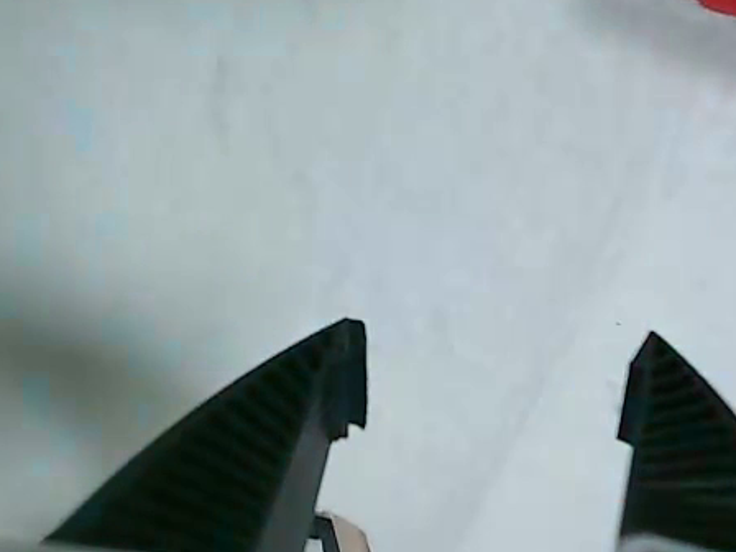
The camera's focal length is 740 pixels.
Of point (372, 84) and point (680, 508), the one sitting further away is point (372, 84).
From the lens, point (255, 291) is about two hundred forty-one millimetres away.
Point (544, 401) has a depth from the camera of two hundred fifty-two millimetres.
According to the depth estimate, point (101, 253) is two hundred thirty-nine millimetres from the camera.
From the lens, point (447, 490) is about two hundred sixty-seven millimetres away.
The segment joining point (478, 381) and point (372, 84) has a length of one hundred five millimetres.
